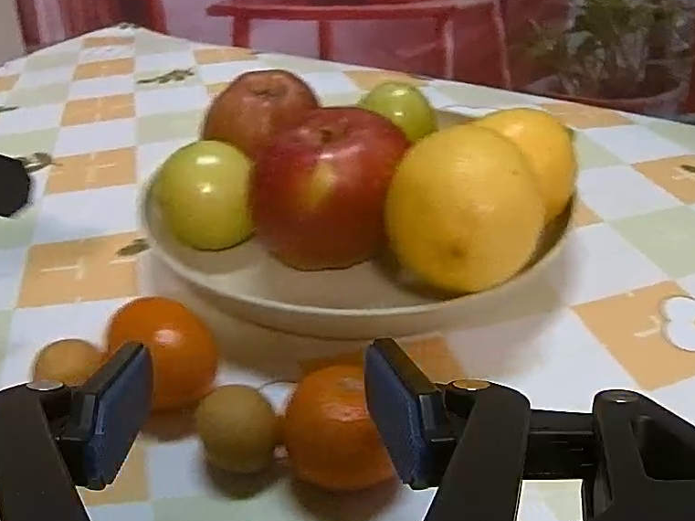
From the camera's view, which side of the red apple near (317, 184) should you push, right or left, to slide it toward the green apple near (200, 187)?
Right.
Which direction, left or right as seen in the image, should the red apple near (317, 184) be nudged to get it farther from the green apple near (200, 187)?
Right.
